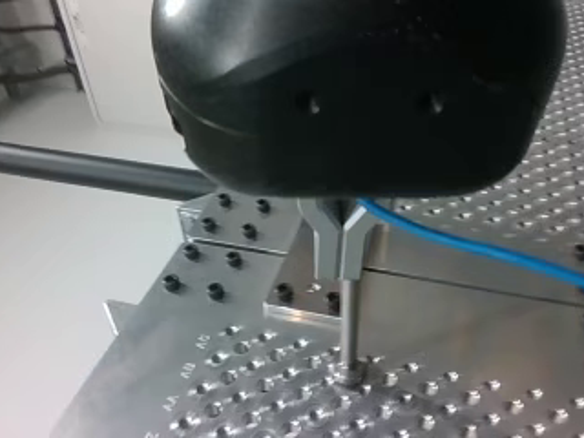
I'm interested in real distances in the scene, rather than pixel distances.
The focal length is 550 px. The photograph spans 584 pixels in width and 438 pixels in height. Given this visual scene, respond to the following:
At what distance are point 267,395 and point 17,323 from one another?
1.16 meters

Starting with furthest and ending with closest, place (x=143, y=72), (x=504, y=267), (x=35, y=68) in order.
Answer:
(x=35, y=68) → (x=143, y=72) → (x=504, y=267)

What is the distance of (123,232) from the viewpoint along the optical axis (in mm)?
1476

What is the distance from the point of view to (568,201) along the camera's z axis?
0.40m

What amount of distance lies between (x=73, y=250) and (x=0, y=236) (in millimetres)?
227

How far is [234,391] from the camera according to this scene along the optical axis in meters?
0.28

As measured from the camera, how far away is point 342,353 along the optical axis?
0.907ft

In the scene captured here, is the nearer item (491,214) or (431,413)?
(431,413)

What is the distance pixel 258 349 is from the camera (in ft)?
0.99

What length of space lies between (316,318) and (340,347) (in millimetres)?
43

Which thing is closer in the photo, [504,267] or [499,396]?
[499,396]

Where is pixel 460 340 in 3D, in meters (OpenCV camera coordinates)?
(0.092, 0.067, 0.302)

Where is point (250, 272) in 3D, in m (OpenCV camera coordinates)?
(-0.026, 0.034, 0.352)

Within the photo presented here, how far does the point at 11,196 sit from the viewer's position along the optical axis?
163.0 centimetres

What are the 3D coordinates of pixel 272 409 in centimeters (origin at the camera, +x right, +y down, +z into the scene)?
(-1.0, 9.5, 27.3)

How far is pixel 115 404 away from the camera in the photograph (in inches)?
11.03

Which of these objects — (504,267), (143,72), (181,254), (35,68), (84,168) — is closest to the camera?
(504,267)

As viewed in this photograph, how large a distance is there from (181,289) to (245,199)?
98 mm

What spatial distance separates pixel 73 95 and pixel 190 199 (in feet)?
5.93

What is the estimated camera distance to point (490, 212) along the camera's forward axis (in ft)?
1.28

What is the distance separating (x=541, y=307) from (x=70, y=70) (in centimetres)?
206.7

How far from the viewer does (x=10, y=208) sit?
5.197 feet

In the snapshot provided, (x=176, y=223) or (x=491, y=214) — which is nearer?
(x=491, y=214)
